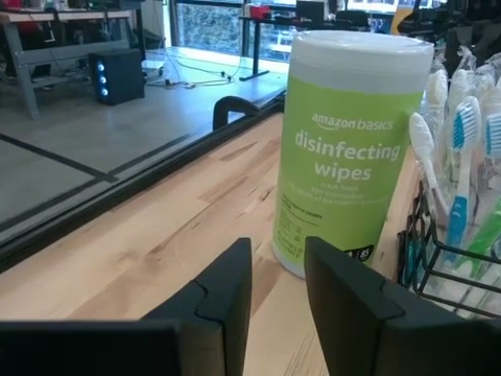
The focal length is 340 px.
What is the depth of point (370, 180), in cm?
26.4
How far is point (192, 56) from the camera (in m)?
5.21
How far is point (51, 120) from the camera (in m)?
3.09
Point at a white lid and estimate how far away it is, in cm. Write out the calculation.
Location: (361, 50)
Opposite edges: (293, 45), (432, 59)
Span in pixels = sqrt((432 - 293)^2 + (59 - 45)^2) = 140 px
Physical span: about 9.8 cm
Depth = focal length * physical span / span in pixels = 340 * 9.8 / 140 = 23.8 cm
